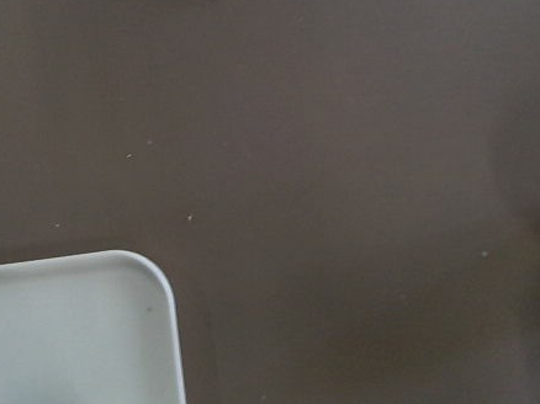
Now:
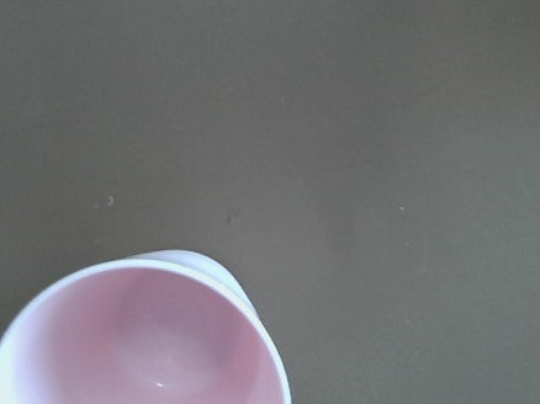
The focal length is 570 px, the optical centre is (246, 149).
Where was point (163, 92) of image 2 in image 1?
out of view
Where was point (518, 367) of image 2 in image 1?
out of view
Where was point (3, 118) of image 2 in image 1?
[459, 93]
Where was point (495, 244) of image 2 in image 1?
out of view
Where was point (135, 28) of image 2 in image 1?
out of view
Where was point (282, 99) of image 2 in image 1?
out of view
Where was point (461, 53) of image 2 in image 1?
out of view
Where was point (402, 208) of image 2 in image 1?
out of view
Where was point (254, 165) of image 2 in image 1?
out of view
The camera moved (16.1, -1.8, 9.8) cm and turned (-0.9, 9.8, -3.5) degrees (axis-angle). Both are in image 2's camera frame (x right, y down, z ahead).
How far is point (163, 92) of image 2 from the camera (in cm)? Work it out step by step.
Same point in image 1: out of view, so can't triangulate
Estimated depth ≈ 22.8 cm
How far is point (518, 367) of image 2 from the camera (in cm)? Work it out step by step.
Same point in image 1: out of view, so can't triangulate
Estimated depth ≈ 22.5 cm
